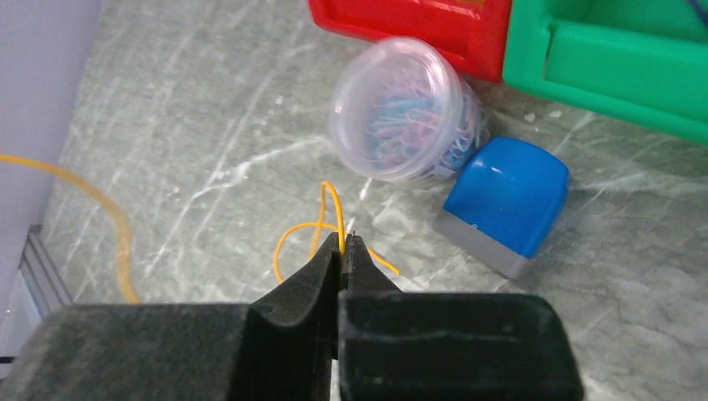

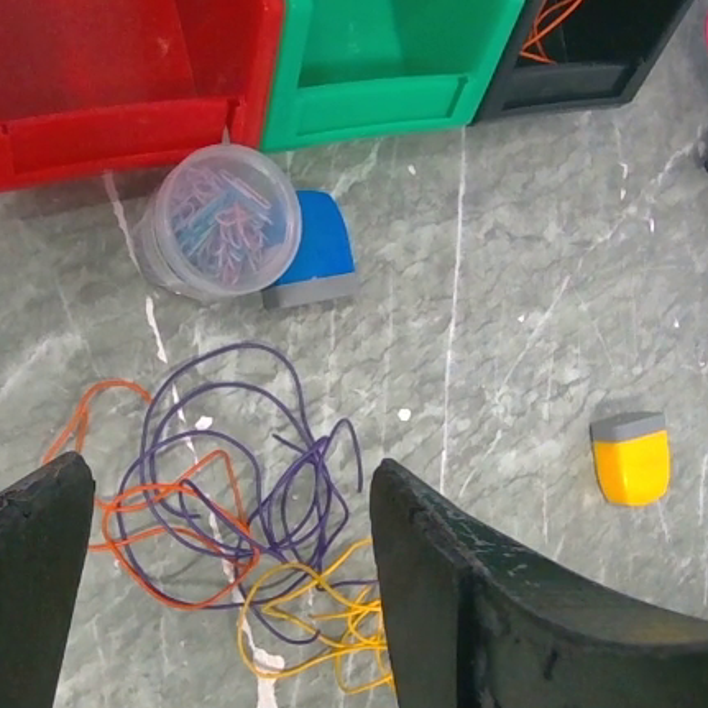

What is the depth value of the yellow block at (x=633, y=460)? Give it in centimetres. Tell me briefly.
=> It's about 41.6 cm away.
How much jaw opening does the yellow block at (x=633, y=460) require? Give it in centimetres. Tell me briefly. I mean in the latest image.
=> Best guess: 4.7 cm.
